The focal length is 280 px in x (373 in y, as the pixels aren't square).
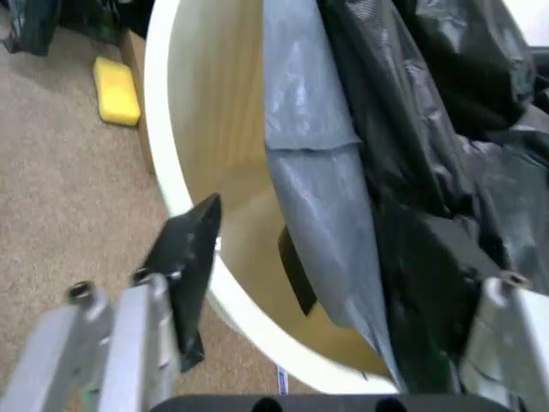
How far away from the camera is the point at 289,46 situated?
5.90 inches

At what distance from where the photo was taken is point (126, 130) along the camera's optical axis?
0.545 metres

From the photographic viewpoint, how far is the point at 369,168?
144 mm

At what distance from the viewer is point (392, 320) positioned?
13.7cm

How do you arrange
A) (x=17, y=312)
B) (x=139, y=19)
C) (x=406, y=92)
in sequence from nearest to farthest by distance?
(x=406, y=92) < (x=17, y=312) < (x=139, y=19)

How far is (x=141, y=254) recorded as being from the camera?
0.442 m

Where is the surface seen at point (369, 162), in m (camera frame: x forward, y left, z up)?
(0.144, -0.051, 0.017)

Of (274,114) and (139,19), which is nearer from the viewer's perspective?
(274,114)

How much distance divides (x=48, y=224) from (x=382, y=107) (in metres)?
0.433

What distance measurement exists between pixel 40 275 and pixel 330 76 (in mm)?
388

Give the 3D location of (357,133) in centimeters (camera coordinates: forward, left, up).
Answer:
(14.8, -4.6, 3.0)

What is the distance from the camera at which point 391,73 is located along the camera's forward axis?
0.432 ft

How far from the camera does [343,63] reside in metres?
0.146

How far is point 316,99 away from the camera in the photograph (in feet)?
0.486

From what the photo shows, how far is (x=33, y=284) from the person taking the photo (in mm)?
332

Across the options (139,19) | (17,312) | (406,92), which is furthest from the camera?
(139,19)

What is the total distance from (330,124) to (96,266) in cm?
37.9

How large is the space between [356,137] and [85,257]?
0.394m

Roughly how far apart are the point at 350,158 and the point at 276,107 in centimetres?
4.4

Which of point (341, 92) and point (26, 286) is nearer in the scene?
point (341, 92)

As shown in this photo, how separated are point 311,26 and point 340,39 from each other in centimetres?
1.7

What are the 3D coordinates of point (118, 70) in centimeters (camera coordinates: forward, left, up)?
(54.7, 30.2, 20.3)

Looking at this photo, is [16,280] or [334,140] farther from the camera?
[16,280]
